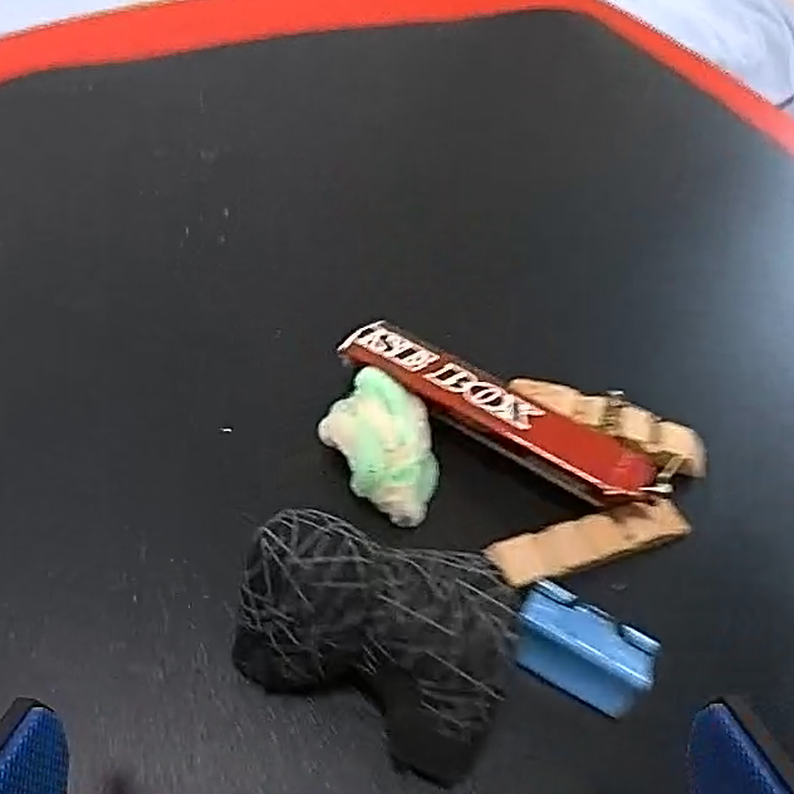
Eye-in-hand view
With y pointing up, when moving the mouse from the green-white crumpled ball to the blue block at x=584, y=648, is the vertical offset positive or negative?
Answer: negative
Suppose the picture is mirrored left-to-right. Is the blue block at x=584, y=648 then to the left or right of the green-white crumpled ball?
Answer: left
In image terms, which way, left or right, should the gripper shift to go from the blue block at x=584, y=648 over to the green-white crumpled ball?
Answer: left
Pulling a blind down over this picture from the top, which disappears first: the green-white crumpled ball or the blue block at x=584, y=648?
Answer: the green-white crumpled ball
